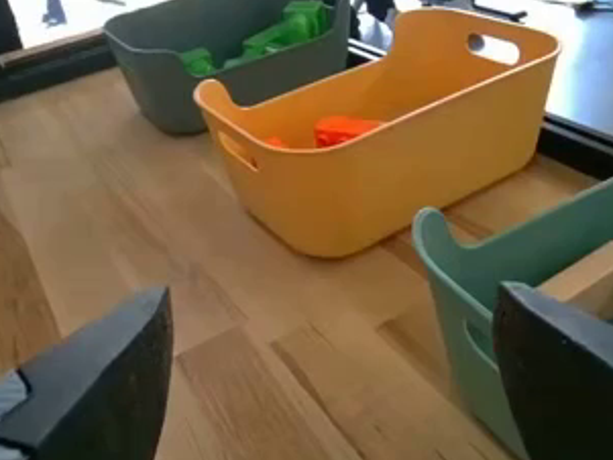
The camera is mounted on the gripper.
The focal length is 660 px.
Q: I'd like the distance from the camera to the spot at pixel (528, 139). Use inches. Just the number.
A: 16.2
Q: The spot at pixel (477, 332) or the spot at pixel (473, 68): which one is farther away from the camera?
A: spot at pixel (473, 68)
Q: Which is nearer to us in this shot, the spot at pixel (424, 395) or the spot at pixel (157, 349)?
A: spot at pixel (157, 349)
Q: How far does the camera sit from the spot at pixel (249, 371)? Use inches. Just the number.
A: 12.5
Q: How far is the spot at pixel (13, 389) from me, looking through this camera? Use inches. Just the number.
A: 2.7
